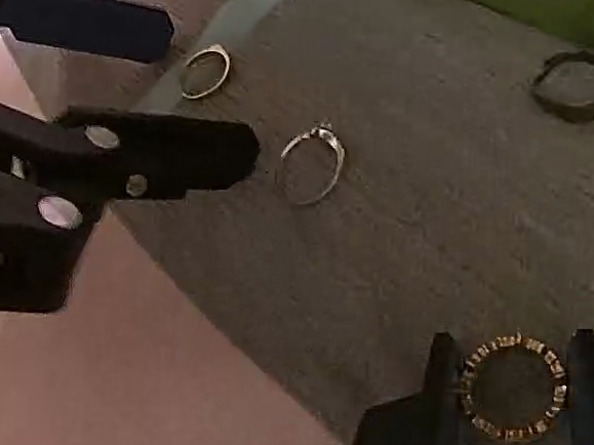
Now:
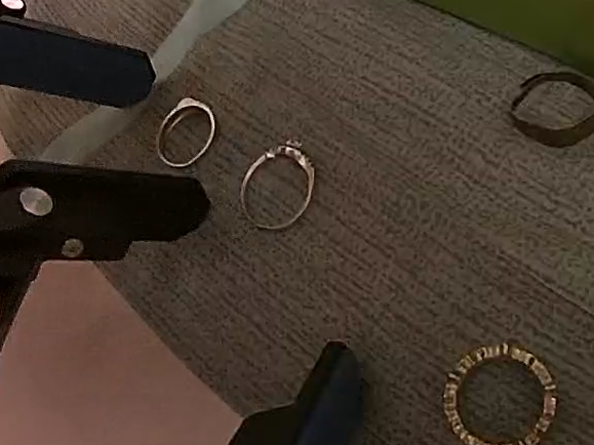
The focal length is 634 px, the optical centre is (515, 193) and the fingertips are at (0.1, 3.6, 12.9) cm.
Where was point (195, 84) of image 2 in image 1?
[232, 74]
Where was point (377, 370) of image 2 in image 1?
[412, 340]
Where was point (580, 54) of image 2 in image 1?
out of view
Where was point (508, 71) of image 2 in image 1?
[529, 52]
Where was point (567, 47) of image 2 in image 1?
[586, 30]
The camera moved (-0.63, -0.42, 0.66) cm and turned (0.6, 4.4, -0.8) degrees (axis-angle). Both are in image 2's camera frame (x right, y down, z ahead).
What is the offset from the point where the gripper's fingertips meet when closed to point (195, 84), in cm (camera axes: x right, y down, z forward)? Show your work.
In image 1: (232, 74)
Lens distortion: too large to triangulate
Depth ≈ 15.6 cm
Right of the camera ≈ -8.8 cm
Down from the camera ≈ -3.0 cm
Offset = (right, down, depth) − fingertips = (-8.8, -3.0, 15.6) − (0.1, 3.6, 12.9) = (-8.9, -6.6, 2.7) cm
Would closing now pinch that exact spot? no
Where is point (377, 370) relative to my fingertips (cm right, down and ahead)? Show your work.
In image 1: (412, 340)
Lens distortion: too large to triangulate
Depth ≈ 12.2 cm
Right of the camera ≈ -2.8 cm
Down from the camera ≈ 3.6 cm
Offset = (right, down, depth) − fingertips = (-2.8, 3.6, 12.2) − (0.1, 3.6, 12.9) = (-2.9, 0.0, -0.7) cm
Would closing now pinch that exact spot? maybe
